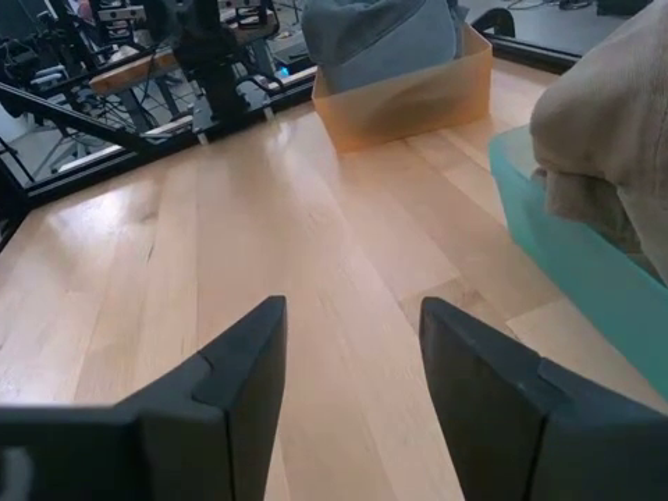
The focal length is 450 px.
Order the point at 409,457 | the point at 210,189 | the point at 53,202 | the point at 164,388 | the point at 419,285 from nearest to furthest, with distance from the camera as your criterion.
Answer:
the point at 164,388 < the point at 409,457 < the point at 419,285 < the point at 210,189 < the point at 53,202

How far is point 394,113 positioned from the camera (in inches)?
18.85

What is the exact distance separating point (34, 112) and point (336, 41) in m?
0.474

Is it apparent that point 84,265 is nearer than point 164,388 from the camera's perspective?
No

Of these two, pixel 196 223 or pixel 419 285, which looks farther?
pixel 196 223

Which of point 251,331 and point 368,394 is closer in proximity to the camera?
point 251,331

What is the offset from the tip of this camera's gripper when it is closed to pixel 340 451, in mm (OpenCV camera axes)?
(-2, 79, 108)

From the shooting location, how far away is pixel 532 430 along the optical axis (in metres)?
0.063

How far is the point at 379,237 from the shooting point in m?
0.349

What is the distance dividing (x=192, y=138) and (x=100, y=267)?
33.4cm

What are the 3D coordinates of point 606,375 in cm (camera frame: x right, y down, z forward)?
(12.4, 5.7, 21.1)

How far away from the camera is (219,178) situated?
1.898 feet

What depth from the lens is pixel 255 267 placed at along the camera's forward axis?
0.370m

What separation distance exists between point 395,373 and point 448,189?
7.61 inches

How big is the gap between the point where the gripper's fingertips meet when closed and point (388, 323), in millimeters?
167

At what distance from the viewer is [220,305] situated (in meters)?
0.345

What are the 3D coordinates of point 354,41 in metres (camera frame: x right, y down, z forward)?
(0.022, -0.237, 0.510)

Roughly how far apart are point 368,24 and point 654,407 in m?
0.448

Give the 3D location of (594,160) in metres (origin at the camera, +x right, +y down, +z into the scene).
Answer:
(0.107, -0.037, 0.189)

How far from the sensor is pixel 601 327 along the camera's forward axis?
22.9 cm

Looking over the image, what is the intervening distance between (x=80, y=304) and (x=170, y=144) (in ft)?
1.265

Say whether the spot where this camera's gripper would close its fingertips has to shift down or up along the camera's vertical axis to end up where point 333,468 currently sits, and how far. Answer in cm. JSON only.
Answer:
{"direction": "down", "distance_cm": 8.4}

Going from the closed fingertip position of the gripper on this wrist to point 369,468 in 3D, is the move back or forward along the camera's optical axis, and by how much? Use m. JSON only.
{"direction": "forward", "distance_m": 0.097}

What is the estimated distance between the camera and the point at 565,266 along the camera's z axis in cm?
24.8

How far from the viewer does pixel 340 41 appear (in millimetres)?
514

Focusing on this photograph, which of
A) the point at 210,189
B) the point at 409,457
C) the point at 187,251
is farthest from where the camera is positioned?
the point at 210,189

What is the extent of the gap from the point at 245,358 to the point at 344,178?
404 millimetres
